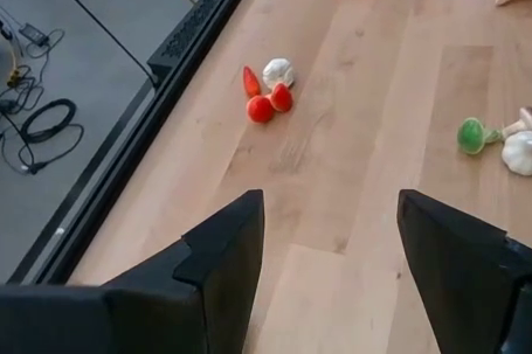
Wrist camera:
If I stand where the camera is, which way do I move my hand to go from the white garlic bulb at (x=277, y=71) to the green-capped mushroom at (x=472, y=137), left or right? Answer: right
If one person said the green-capped mushroom at (x=472, y=137) is left of the white garlic bulb at (x=277, y=71) and another said the white garlic bulb at (x=277, y=71) is left of the green-capped mushroom at (x=472, y=137), which claim would be wrong, the first claim or the second claim? Answer: the first claim
In a top-to-bottom list of what's in the photo, would the green-capped mushroom at (x=472, y=137) be placed after the white garlic bulb at (x=277, y=71)? Answer: yes
